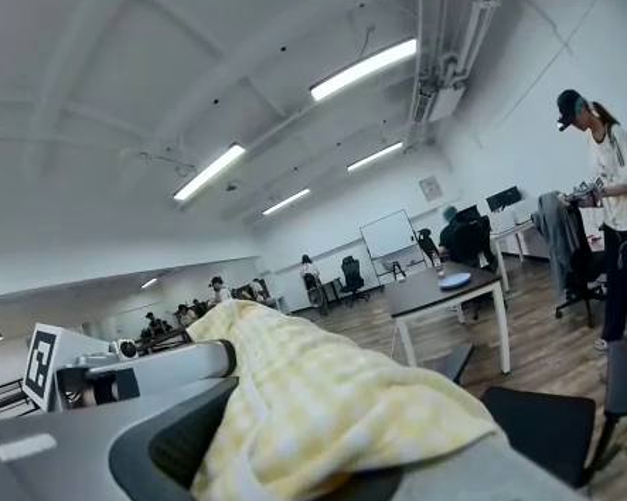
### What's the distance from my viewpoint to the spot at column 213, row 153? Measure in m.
3.108 m

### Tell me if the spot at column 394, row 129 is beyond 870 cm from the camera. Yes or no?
no

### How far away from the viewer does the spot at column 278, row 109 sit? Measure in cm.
286.1 cm

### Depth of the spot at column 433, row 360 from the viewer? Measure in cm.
185.0 cm

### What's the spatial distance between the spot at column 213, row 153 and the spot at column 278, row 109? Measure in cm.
124.5 cm

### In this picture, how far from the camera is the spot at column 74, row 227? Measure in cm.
181.9 cm

